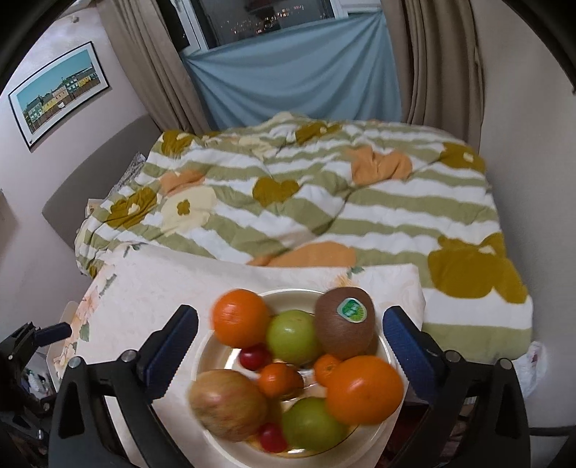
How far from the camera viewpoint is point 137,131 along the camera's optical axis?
4.140ft

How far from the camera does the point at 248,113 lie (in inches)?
54.17

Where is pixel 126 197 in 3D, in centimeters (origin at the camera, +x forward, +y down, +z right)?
(96.8, -21.3, -87.4)

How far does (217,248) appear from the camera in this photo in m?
0.596

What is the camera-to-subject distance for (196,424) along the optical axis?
6.63 inches

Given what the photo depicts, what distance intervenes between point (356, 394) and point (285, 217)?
454mm

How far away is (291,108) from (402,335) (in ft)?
4.787

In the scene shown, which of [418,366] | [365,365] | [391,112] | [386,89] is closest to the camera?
[418,366]

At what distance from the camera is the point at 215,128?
1.514 m

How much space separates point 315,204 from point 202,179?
0.589m

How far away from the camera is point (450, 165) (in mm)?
595

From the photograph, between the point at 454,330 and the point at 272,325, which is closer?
the point at 272,325

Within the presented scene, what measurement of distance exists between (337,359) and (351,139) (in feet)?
2.767

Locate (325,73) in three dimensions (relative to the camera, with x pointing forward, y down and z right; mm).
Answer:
(1034, -931, 215)

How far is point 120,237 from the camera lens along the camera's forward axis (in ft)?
2.779

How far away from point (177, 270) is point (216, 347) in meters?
0.182

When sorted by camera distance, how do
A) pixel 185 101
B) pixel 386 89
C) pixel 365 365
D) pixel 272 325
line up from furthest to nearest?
pixel 185 101
pixel 386 89
pixel 272 325
pixel 365 365

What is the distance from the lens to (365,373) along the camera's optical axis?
123mm

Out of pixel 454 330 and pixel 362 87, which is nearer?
pixel 454 330

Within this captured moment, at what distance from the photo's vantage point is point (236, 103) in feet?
4.379

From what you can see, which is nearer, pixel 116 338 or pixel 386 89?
pixel 116 338

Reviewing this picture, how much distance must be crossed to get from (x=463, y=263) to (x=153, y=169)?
4.447ft

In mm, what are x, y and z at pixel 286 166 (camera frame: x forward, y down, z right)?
(837, -262, -4)
